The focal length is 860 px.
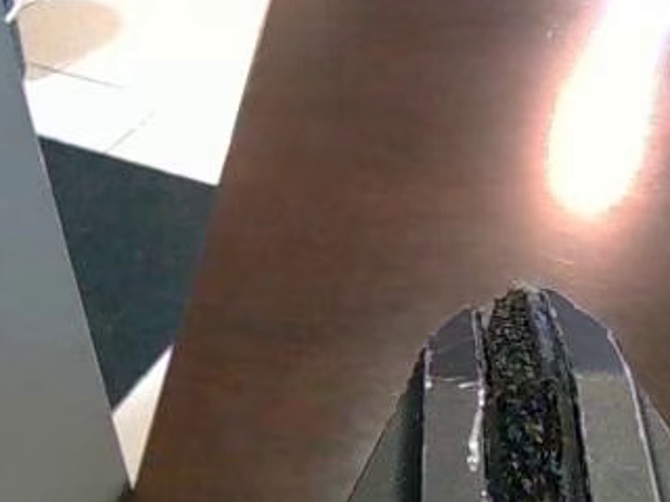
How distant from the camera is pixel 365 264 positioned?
0.305 m

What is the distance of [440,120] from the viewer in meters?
0.387

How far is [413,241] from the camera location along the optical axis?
1.038 ft

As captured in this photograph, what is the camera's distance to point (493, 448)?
0.249 ft

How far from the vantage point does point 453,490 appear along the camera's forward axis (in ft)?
0.237

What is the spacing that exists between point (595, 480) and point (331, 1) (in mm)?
444

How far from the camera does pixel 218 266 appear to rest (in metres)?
0.305

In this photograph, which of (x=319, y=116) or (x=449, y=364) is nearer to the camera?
(x=449, y=364)

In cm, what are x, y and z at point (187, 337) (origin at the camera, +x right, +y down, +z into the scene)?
(-4.7, 2.8, 27.8)

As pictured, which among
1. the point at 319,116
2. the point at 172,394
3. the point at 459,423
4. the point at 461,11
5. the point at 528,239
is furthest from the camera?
the point at 461,11

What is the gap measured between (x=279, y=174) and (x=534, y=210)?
0.340 feet

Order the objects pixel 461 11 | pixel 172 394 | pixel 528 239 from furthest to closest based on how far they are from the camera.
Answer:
pixel 461 11
pixel 528 239
pixel 172 394

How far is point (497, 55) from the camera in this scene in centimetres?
43.6

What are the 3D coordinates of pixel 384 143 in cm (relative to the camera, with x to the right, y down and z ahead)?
(2.1, -4.6, 37.0)

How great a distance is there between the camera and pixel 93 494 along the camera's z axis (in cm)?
24.2

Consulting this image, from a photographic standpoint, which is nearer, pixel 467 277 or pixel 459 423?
pixel 459 423

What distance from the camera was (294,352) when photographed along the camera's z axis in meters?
0.272

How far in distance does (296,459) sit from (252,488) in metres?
0.015

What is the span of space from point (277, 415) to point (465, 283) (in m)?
0.085

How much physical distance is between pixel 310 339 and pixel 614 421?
0.663ft

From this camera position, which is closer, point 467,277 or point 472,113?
point 467,277

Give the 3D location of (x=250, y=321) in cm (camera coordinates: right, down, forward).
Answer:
(-2.8, 2.3, 28.3)
